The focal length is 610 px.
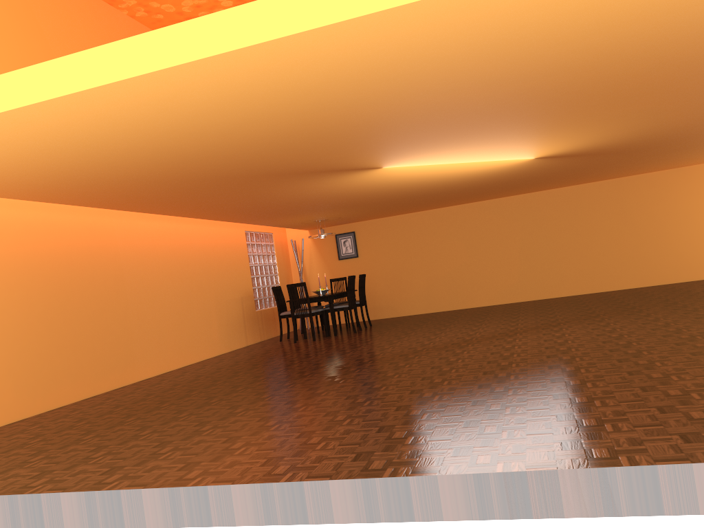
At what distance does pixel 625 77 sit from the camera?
365 cm

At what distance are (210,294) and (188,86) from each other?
558 centimetres

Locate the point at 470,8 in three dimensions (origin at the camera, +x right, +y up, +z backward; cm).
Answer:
(46, 98, -234)

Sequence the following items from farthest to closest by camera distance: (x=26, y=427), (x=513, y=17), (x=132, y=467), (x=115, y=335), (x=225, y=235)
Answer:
(x=225, y=235), (x=115, y=335), (x=26, y=427), (x=132, y=467), (x=513, y=17)

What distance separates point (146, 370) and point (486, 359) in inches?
149

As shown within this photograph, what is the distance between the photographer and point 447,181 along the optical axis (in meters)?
7.10

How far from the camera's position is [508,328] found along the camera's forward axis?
21.2 ft

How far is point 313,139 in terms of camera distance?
4083mm

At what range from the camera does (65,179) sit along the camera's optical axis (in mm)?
4242

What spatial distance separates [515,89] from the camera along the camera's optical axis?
11.7 ft

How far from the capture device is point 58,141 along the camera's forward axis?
3319 millimetres

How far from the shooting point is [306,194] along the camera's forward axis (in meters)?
6.51

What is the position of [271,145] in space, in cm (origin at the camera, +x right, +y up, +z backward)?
(-54, 80, -409)

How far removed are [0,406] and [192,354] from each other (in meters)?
2.81

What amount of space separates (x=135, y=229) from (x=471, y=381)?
439 centimetres

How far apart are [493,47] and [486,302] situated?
7.53m

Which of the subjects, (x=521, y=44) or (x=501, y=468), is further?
(x=521, y=44)

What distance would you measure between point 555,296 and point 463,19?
7.91 m

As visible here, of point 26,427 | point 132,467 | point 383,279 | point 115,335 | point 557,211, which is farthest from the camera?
point 383,279

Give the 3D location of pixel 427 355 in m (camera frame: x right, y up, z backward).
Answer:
(0.66, -0.80, -5.32)

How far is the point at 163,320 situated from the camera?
698 centimetres

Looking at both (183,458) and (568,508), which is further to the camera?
(183,458)

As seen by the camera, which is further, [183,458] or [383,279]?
[383,279]
